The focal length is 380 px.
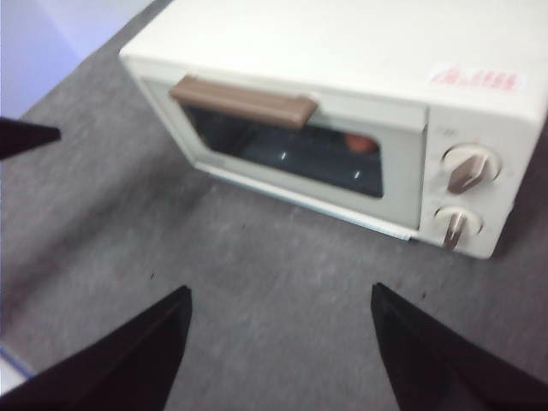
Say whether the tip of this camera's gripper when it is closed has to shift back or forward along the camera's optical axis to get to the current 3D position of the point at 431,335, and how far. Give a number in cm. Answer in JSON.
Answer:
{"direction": "back", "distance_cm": 3.6}

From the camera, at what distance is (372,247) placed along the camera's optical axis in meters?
0.417

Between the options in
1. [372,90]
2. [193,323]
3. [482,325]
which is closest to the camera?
[372,90]

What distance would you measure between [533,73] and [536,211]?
0.215m

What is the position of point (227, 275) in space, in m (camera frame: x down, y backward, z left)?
(0.081, -0.439, 0.061)

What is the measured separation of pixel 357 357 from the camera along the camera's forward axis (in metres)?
0.357

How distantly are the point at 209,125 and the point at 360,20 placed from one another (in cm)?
23.2

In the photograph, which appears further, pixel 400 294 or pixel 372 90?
pixel 400 294

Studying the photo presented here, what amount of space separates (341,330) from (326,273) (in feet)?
0.204

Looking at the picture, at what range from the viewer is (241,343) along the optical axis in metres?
0.390

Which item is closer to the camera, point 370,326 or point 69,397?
point 69,397

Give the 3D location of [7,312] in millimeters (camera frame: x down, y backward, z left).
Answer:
(136, -482, 341)

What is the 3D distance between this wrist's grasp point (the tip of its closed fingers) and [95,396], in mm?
63

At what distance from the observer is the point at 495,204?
287 millimetres

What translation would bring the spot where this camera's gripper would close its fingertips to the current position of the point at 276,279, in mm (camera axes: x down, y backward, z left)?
(53, -298, 5)

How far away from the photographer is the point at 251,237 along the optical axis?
462 mm

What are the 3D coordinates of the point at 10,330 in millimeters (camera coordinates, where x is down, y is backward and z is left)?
(153, -465, 325)

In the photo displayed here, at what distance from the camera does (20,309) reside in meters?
0.480

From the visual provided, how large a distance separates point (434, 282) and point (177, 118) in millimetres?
329

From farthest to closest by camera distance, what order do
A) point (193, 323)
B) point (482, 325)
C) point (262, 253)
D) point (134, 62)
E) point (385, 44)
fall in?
1. point (262, 253)
2. point (193, 323)
3. point (134, 62)
4. point (482, 325)
5. point (385, 44)

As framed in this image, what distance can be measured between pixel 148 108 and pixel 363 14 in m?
0.460

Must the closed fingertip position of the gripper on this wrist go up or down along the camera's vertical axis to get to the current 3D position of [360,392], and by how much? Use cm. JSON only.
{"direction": "down", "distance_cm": 13.6}

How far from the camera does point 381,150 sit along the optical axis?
0.311 m

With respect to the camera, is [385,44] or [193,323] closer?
[385,44]

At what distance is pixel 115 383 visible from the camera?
0.254 ft

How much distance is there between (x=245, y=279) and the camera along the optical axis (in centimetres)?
43.1

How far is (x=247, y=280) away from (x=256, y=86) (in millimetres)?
216
